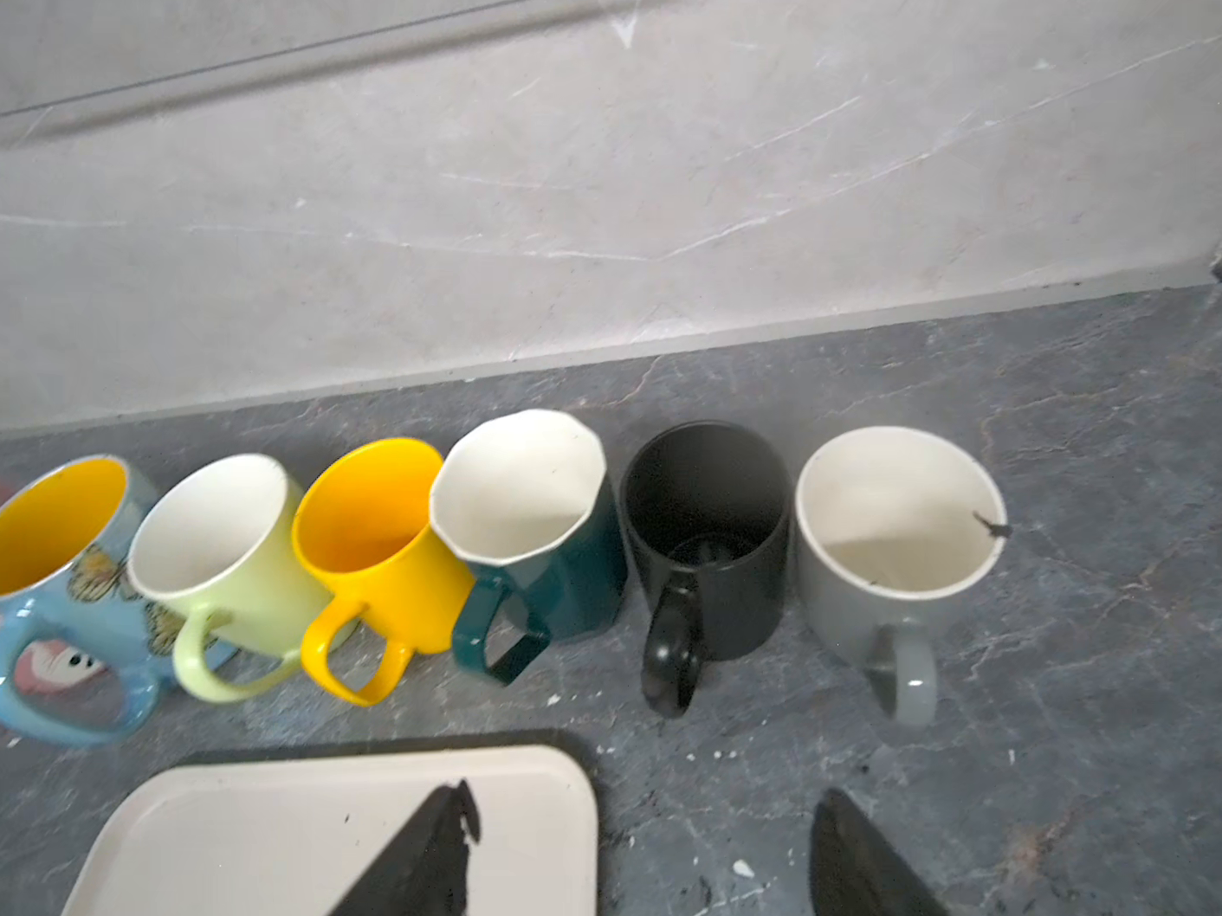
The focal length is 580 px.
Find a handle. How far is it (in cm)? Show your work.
Location: (671, 662)
Edges: (668, 717), (676, 582)
Size in pixels = sqrt((676 - 668)**2 + (717 - 582)**2) = 135 px
Real size ~ 6.0 cm
Depth = focal length * real size / size in pixels = 580 * 6.0 / 135 = 25.8 cm
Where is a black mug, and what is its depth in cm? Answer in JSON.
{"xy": [706, 482], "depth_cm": 31.9}
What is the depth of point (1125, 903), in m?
0.237
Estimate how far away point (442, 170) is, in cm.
40.8
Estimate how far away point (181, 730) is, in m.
0.351
